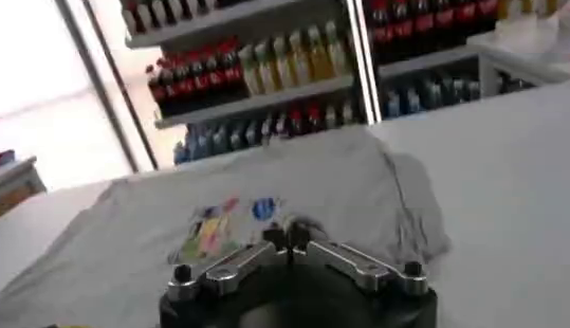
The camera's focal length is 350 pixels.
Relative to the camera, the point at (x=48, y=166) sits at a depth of 258.7 centimeters.
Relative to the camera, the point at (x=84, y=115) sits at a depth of 235.3 centimeters.
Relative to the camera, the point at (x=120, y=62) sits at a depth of 215.1 centimeters.
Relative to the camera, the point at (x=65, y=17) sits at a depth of 205.8 centimeters.
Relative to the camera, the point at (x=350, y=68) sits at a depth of 136.5 centimeters.
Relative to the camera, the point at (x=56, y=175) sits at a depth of 261.2 centimeters.
